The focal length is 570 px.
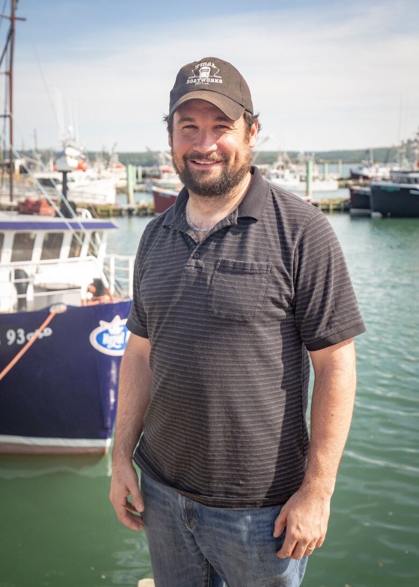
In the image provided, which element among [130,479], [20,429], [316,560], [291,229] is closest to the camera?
[291,229]

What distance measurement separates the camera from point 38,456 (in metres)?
7.48

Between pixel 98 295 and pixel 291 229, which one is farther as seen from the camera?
pixel 98 295

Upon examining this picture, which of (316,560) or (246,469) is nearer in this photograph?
(246,469)

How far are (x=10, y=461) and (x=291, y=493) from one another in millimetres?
6206

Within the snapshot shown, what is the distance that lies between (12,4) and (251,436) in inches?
475

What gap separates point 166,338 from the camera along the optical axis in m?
2.27

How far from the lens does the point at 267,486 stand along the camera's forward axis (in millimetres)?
2121

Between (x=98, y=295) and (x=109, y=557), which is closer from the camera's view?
(x=109, y=557)

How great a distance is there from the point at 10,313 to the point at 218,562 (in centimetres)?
524

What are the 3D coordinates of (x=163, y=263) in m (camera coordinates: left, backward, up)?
(0.19, -2.35, 0.12)

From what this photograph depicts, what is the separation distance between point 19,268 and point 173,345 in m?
6.28

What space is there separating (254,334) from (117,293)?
6.73 metres

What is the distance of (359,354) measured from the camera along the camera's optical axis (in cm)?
1129

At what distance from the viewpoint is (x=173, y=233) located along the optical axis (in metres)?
2.40

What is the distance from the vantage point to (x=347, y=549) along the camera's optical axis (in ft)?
17.8

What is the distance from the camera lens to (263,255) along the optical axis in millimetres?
2092

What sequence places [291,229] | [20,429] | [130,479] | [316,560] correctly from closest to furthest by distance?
[291,229] → [130,479] → [316,560] → [20,429]

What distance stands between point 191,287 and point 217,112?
27.2 inches

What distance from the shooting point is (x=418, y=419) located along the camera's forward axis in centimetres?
831

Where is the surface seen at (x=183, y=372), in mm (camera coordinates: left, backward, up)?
(98, -2195, -303)

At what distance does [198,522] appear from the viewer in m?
2.20

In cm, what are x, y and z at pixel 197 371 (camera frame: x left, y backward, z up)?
(5, -215, -29)
